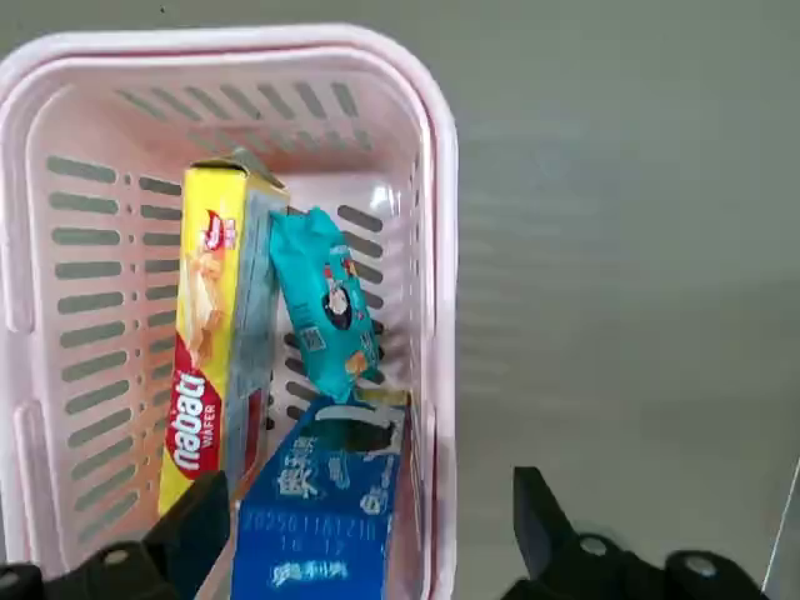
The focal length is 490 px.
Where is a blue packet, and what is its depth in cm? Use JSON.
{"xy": [309, 253], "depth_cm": 30.0}
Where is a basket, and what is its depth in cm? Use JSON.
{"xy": [106, 113], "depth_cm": 23.1}
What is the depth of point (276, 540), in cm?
18.0
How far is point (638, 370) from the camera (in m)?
0.346
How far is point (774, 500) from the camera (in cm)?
35.0
